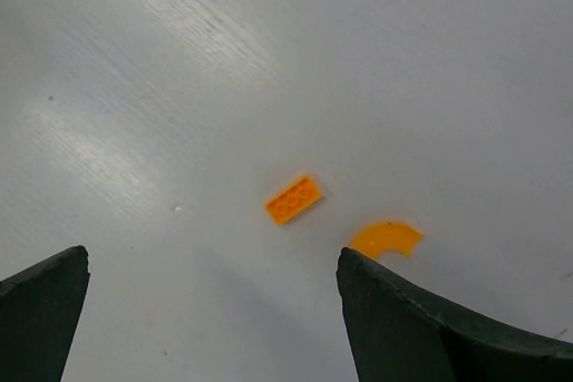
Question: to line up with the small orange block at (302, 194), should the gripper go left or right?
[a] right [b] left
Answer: a

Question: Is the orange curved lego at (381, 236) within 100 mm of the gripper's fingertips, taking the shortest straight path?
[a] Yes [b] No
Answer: b

